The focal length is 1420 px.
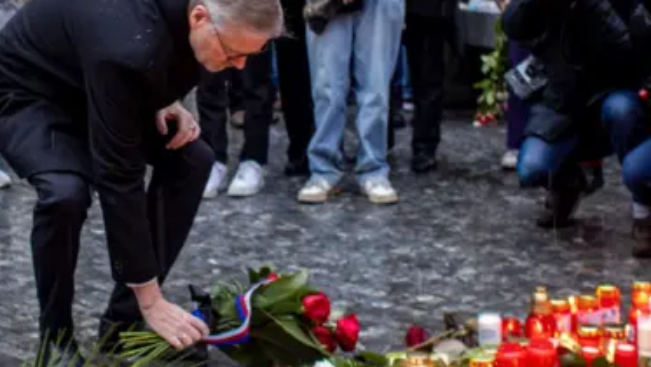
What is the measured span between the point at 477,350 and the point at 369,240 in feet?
8.37

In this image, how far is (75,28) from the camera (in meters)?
4.41

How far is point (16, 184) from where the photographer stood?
8.56 m

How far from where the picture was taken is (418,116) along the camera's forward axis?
882cm

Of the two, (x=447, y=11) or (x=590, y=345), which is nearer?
(x=590, y=345)

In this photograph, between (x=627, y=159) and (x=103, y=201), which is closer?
(x=103, y=201)

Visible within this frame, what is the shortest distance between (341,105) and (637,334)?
10.9 feet

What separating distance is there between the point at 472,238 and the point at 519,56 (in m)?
2.04

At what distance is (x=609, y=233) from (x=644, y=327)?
2.33m

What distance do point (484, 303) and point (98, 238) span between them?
7.20 ft

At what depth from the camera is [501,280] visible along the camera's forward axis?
610cm

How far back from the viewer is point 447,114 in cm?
1128

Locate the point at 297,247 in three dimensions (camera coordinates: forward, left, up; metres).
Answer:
(6.75, 0.13, -0.30)

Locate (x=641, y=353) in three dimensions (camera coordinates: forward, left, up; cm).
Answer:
(474, -104, -56)

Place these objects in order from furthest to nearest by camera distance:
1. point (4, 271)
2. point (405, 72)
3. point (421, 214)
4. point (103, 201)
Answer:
point (405, 72) → point (421, 214) → point (4, 271) → point (103, 201)

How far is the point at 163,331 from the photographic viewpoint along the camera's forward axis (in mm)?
4335

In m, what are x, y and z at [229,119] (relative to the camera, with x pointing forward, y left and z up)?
(10.77, 0.73, 0.48)

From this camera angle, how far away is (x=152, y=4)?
4.22m

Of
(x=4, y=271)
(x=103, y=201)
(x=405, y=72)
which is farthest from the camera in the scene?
(x=405, y=72)

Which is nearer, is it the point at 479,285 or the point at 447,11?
the point at 479,285

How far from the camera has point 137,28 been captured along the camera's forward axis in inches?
165

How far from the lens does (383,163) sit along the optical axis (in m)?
7.95

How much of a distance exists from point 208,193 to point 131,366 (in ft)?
11.7
